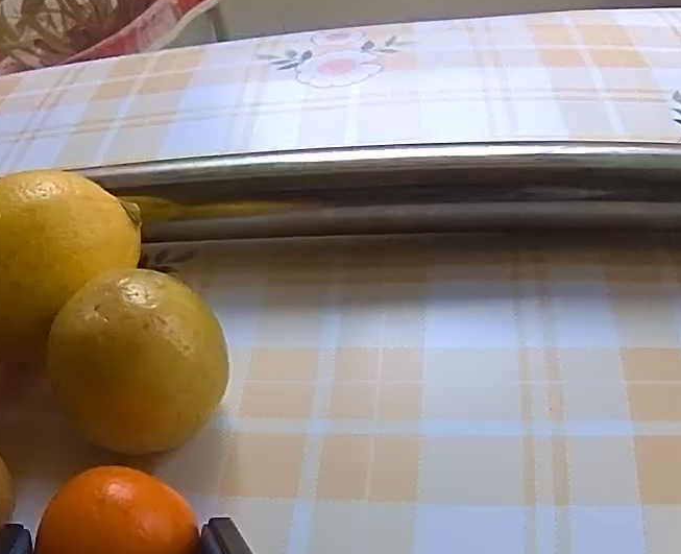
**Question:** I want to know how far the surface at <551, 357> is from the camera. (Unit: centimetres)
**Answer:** Looks like 20.9 centimetres.

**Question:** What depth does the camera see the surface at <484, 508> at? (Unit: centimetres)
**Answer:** It's roughly 17.8 centimetres from the lens.

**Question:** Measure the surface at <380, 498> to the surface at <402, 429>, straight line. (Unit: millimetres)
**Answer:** Close to 21 millimetres.

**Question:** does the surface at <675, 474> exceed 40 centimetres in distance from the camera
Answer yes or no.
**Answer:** No.

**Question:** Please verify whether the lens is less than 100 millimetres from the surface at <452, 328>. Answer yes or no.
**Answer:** No.

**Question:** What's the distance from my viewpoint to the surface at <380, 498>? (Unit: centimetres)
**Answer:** I'd say 18.3 centimetres.

